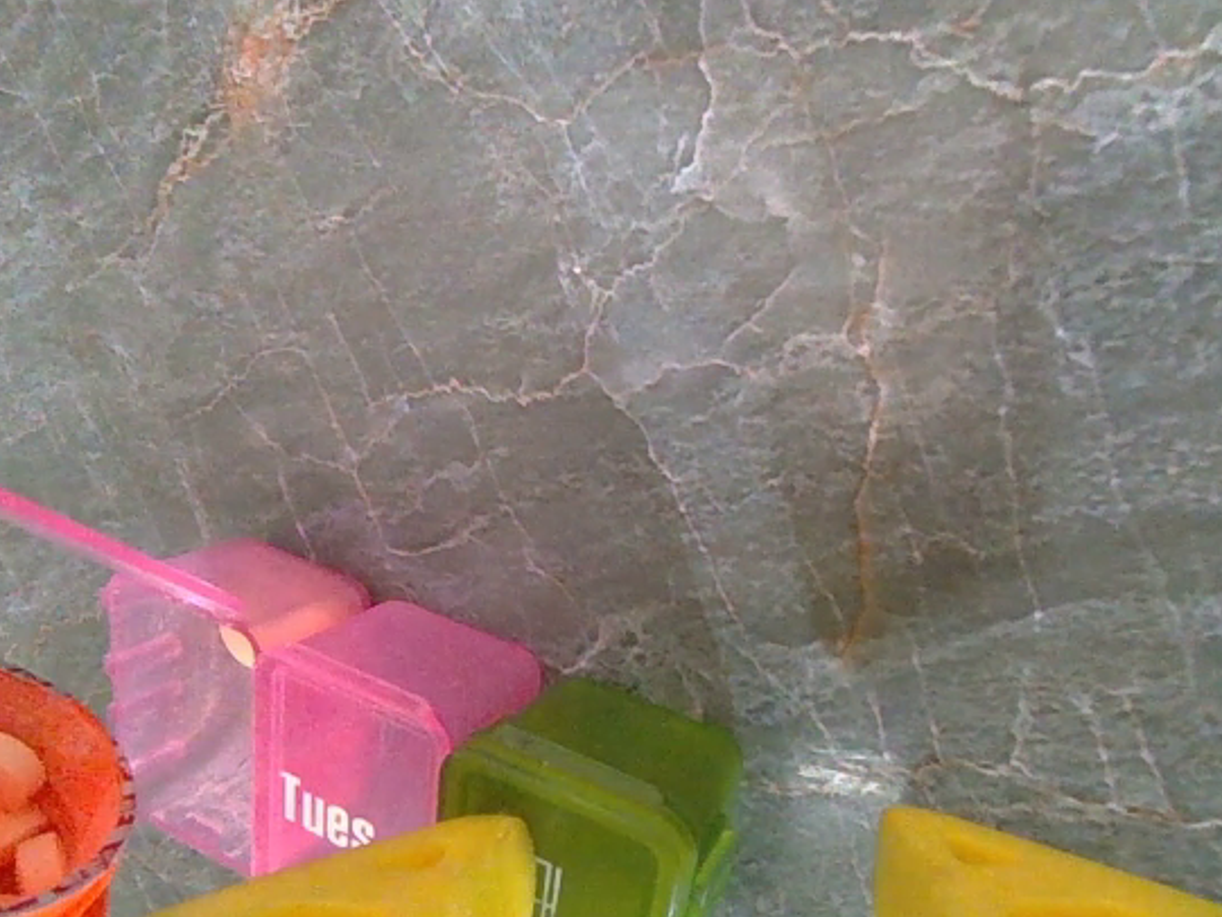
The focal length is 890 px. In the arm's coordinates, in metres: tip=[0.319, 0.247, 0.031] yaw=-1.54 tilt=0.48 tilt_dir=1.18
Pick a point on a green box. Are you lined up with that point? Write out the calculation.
Green box: pixel (588, 830)
Spot straight below the gripper: (701, 848)
Offset right in the picture ≈ -0.008 m
Offset up in the picture ≈ 0.005 m
Picture right, in the arm's axes = (cos(yaw), sin(yaw)) = (cos(-1.54), sin(-1.54)) = (0.031, -1.000)
Picture up, in the arm's axes = (-sin(yaw), cos(yaw)) = (1.000, 0.031)
Move = offset right * picture right + offset up * picture up = -0.008 * (0.031, -1.000) + 0.005 * (1.000, 0.031) = (0.005, 0.008) m
Goal = tip + move = (0.319, 0.247) + (0.005, 0.008) = (0.324, 0.255) m
Length of the move = sqrt(0.005^2 + 0.008^2) = 0.009 m
Lined up (within 0.02 m)? 0.009 < 0.02, so yes
